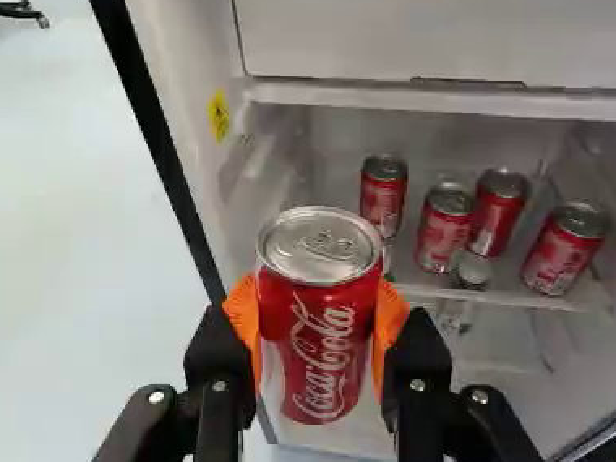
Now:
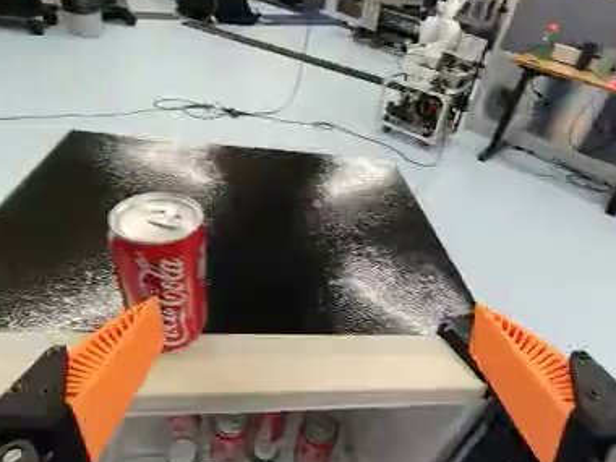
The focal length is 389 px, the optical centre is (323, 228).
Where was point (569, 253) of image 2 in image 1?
out of view
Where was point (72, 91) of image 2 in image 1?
hidden
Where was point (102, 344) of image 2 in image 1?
moved
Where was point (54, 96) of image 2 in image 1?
hidden
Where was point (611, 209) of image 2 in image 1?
out of view
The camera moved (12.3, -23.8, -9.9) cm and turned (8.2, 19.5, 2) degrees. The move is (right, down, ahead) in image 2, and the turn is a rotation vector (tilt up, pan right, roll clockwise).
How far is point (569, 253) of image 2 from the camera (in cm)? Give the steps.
Match in image 1: out of view, so can't triangulate
Depth by eye ~ 206.2 cm
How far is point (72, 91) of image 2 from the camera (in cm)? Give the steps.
Match in image 1: hidden, so can't triangulate
Depth by eye ~ 257.2 cm
